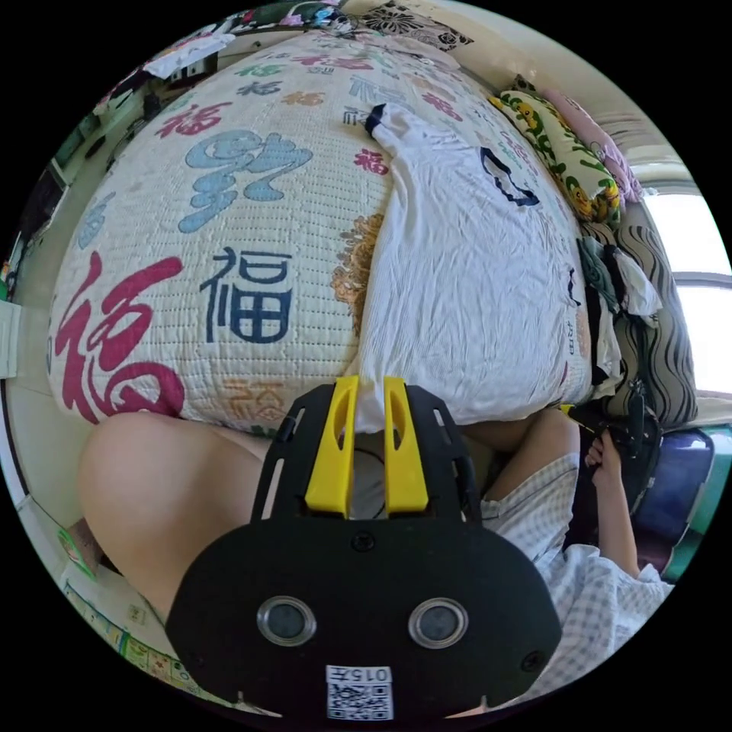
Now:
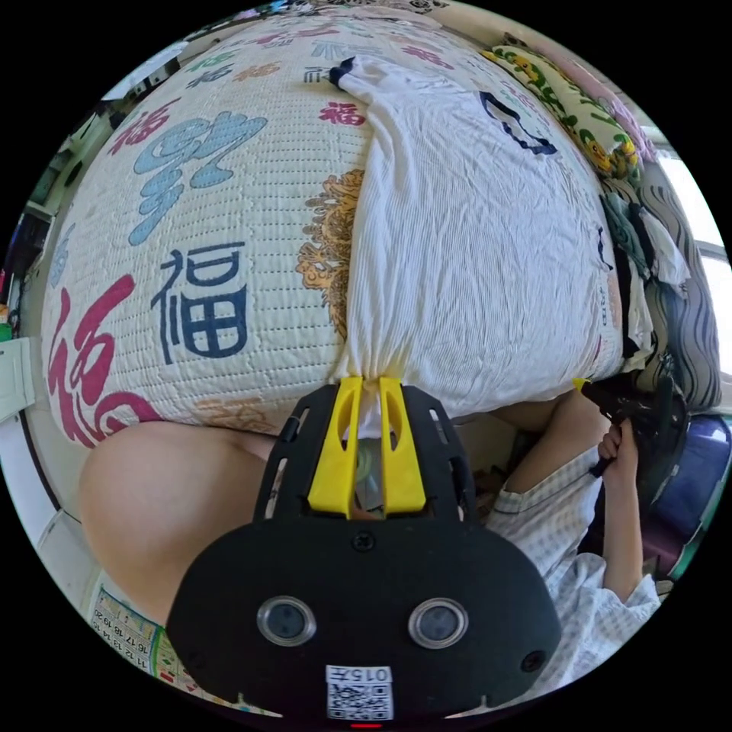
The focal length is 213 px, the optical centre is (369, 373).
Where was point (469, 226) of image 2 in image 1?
[457, 268]
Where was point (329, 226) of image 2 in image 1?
[356, 256]
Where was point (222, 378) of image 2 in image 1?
[256, 361]
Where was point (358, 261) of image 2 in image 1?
[373, 286]
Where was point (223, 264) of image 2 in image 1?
[273, 269]
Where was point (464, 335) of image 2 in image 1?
[450, 350]
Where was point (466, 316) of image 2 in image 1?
[452, 336]
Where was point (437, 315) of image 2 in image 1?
[430, 333]
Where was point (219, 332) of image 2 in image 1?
[264, 321]
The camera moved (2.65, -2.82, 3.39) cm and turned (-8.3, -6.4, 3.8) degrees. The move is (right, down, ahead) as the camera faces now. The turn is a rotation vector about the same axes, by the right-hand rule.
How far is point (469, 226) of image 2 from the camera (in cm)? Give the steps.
Match in image 1: (457, 268)
Lens distortion: too large to triangulate
Depth ≈ 14.8 cm
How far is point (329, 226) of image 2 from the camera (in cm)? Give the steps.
Match in image 1: (356, 256)
Lens distortion: too large to triangulate
Depth ≈ 12.4 cm
